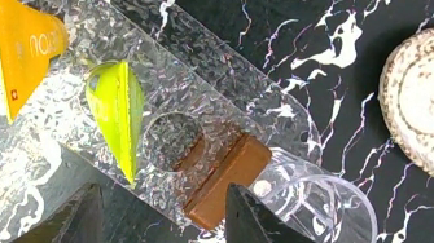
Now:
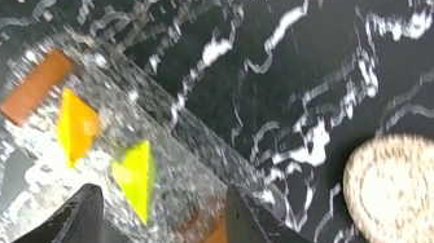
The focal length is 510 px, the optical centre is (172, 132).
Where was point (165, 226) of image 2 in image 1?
[160, 162]
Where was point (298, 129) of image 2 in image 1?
[322, 23]
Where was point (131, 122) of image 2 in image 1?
[105, 29]
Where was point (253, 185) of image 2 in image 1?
[267, 96]
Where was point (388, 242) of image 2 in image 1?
[429, 155]
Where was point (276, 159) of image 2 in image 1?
[295, 63]
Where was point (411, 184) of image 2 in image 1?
out of view
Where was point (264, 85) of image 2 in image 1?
out of view
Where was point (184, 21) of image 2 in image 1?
out of view
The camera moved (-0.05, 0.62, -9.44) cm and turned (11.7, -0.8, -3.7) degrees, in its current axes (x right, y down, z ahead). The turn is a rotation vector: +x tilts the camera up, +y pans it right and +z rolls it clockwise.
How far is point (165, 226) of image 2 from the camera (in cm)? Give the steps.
Match in image 1: (160, 162)
Lens distortion: small
Without the rotation = (160, 162) rotated by (-11.7, 0.8, 3.7) degrees = (161, 269)
Parallax in y = 269 − 226 = 43 px
Pixels from centre = 269 − 132 = 137 px
Depth = (focal length × move down − pixels from centre × move ahead) / parallax = (510 × 0.62 − 137 × (-9.44)) / 43 = (316.2 − (-1293.28)) / 43 = 1609.48 / 43 = 37.4 cm
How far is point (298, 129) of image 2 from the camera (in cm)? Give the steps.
Match in image 1: (322, 23)
Lens distortion: small
Without the rotation = (322, 23) rotated by (-11.7, 0.8, 3.7) degrees = (330, 138)
Parallax in x = 330 − 298 = 32 px
Pixels from centre = 330 − 172 = 158 px
Depth = (focal length × move right − pixels from centre × move ahead) / parallax = (510 × (-0.05) − 158 × (-9.44)) / 32 = (-25.5 − (-1491.52)) / 32 = 1466.02 / 32 = 45.8 cm
